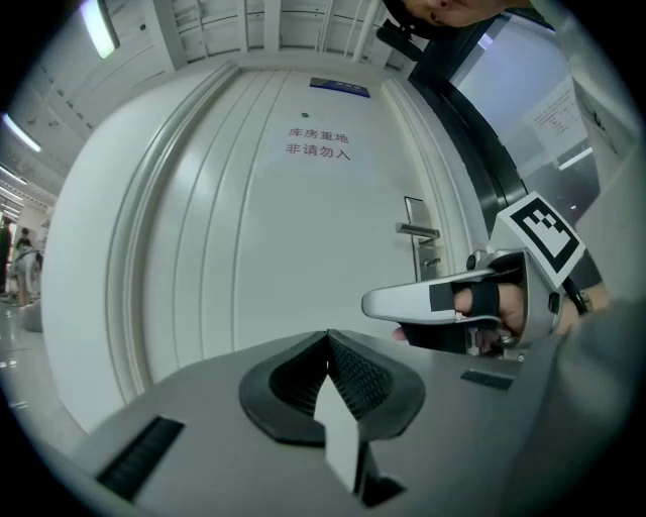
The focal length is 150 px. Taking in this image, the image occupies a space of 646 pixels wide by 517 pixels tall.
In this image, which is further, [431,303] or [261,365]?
[431,303]

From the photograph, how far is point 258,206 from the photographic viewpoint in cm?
33.5

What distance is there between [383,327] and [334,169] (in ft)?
1.392

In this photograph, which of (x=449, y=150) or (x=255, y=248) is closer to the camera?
(x=255, y=248)

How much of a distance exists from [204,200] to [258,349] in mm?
414

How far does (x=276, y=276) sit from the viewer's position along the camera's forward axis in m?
0.313

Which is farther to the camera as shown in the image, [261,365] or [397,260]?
[397,260]

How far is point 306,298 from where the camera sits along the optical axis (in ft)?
1.029

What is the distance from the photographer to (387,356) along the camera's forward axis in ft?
0.216

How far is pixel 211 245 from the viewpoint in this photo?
302 millimetres

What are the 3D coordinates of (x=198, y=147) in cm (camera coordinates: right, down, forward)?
(-40.5, -35.5, 34.0)

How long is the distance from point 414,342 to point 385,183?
41.9cm

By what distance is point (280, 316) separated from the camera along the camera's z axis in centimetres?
29.8

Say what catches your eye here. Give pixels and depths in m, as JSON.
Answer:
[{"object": "key", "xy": [433, 262], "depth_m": 0.361}]

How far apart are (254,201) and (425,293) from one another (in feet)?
1.231

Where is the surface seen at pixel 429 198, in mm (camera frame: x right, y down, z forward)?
(322, -185, 397)

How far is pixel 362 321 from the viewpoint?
1.051ft

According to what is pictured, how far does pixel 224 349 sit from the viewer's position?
0.265 m
